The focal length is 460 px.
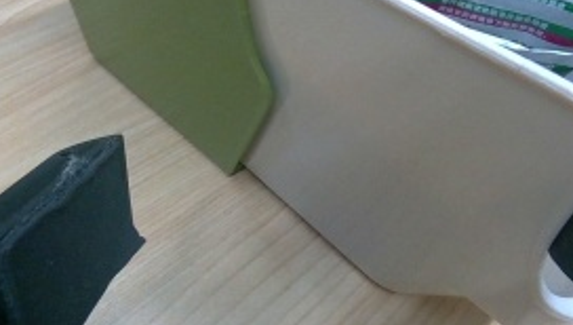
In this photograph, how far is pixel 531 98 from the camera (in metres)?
0.07

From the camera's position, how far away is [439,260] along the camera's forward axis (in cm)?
11.9

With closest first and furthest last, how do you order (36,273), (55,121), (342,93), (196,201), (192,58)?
1. (36,273)
2. (342,93)
3. (192,58)
4. (196,201)
5. (55,121)

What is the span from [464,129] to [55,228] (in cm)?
7.1

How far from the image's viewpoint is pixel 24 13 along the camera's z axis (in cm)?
28.0

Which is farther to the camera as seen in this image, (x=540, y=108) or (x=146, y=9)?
(x=146, y=9)

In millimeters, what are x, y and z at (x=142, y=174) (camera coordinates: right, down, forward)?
(-63, 5, 203)

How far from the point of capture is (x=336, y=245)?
176 mm

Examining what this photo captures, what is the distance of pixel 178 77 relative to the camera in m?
0.18

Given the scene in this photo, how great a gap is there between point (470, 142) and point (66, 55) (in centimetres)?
23.8

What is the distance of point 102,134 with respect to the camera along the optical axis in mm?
218

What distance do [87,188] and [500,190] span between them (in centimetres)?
7.5

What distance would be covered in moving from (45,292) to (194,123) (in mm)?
130

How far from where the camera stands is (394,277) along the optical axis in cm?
15.5

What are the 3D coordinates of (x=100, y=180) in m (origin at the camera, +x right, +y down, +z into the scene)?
(-0.032, 0.003, 0.080)

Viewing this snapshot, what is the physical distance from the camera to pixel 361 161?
119mm

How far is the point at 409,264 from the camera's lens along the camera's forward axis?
0.450 ft

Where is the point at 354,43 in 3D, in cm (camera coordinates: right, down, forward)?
(1.4, -2.4, 9.2)

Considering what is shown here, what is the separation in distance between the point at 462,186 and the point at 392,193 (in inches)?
0.97

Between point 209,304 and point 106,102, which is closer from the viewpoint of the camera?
point 209,304

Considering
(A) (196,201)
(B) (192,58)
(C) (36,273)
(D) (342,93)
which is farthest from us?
(A) (196,201)
